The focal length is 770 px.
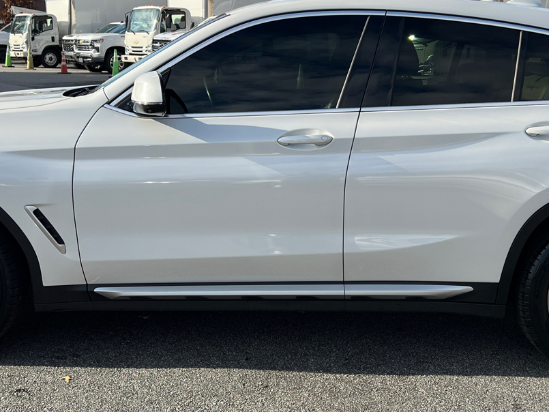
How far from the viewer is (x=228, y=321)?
4278 mm

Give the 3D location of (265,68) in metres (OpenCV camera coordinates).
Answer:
(-0.04, -0.63, 3.56)

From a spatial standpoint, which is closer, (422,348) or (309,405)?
(309,405)

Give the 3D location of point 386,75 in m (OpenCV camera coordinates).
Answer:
(0.51, -0.59, 3.50)

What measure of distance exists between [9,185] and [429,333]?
2.25 m

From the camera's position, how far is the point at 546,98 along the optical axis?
346 centimetres

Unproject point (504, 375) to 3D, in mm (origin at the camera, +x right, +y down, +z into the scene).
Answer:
(1092, 804, 3619)

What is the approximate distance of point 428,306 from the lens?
3.54 metres

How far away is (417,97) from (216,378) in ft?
5.20

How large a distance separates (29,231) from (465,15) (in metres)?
2.22

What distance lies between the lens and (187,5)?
80.4 feet

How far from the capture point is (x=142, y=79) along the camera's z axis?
3.39 m

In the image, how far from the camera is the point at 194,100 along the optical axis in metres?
3.53

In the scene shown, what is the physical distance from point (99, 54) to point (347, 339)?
26.5 metres

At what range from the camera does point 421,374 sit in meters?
3.62

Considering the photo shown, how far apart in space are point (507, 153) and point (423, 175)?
39cm

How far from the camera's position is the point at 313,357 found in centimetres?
381

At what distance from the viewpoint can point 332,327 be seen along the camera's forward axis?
13.8 ft

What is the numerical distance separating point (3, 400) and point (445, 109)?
2325 millimetres
